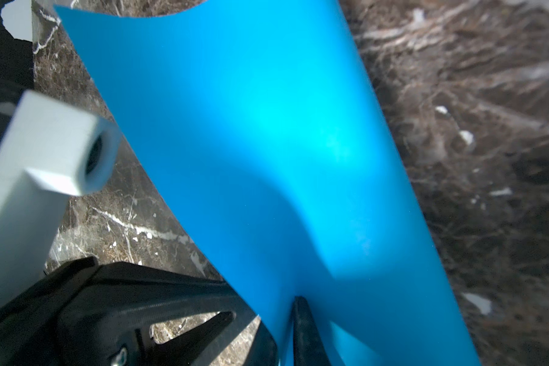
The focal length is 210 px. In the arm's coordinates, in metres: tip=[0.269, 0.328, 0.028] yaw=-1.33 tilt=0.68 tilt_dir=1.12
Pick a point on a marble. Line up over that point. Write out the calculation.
Marble: pixel (473, 67)
Where the gripper would land: (301, 288)
Offset right in the picture ≈ 0.064 m
Offset up in the picture ≈ 0.090 m
Picture right, in the arm's axes = (cos(yaw), sin(yaw)) = (cos(-1.33), sin(-1.33)) = (0.238, -0.971)
Picture up, in the arm's axes = (-sin(yaw), cos(yaw)) = (0.971, 0.238)
Move = offset right × picture right + offset up × picture up = 0.064 × (0.238, -0.971) + 0.090 × (0.971, 0.238) = (0.103, -0.041) m
New position = tip + move = (0.269, 0.328) + (0.103, -0.041) = (0.372, 0.287) m
Length of the move = √(0.103² + (-0.041)²) = 0.111 m
Lined up already (within 0.02 m)? 0.111 ≥ 0.02, so no
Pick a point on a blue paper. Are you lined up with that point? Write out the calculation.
Blue paper: pixel (235, 88)
Where the gripper would land: (301, 288)
Offset right in the picture ≈ -0.016 m
Offset up in the picture ≈ 0.089 m
Picture right, in the arm's axes = (cos(yaw), sin(yaw)) = (cos(-1.33), sin(-1.33)) = (0.238, -0.971)
Picture up, in the arm's axes = (-sin(yaw), cos(yaw)) = (0.971, 0.238)
Move = offset right × picture right + offset up × picture up = -0.016 × (0.238, -0.971) + 0.089 × (0.971, 0.238) = (0.083, 0.037) m
New position = tip + move = (0.269, 0.328) + (0.083, 0.037) = (0.352, 0.365) m
Length of the move = √(0.083² + 0.037²) = 0.091 m
Lined up (within 0.02 m)? 0.091 ≥ 0.02, so no
